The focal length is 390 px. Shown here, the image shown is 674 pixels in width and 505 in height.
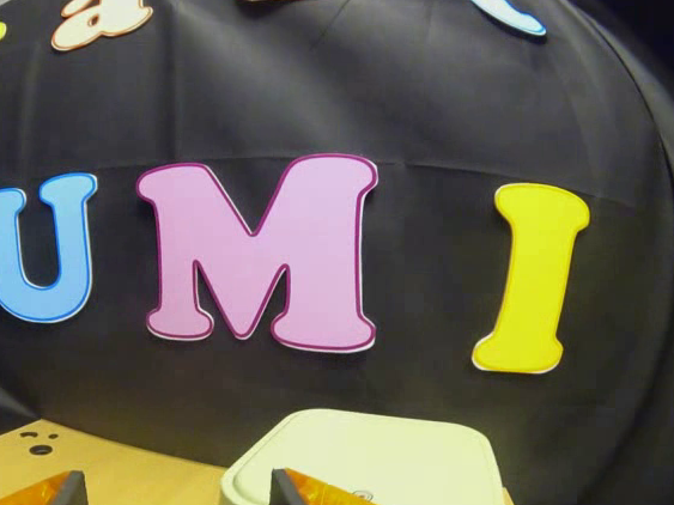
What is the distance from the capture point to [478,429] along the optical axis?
54.1 cm

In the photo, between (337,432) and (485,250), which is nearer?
(337,432)

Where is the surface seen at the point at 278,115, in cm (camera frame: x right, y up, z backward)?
(-6.7, 22.8, -53.1)

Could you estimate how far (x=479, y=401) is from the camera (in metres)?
0.533

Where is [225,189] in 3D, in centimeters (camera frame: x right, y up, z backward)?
(-15.4, 10.5, -53.4)

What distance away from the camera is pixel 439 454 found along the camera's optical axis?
0.967 ft

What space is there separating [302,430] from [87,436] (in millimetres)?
634

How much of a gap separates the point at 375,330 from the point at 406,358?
0.220 ft

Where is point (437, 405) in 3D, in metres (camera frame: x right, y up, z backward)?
(0.173, -0.245, -0.539)

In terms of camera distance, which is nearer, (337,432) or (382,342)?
(337,432)

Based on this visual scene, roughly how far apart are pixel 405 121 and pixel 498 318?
0.326m

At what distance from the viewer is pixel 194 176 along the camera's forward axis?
0.532m

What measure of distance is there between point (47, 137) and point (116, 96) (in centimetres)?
16.3

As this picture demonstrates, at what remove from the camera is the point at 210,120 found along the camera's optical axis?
0.535 meters

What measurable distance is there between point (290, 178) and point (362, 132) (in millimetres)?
131

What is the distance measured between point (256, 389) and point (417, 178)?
0.428m

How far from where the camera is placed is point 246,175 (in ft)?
1.746

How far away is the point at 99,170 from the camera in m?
0.539

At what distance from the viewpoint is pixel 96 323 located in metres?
0.557

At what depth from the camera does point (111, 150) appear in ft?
1.767

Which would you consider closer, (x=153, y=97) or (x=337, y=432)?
(x=337, y=432)
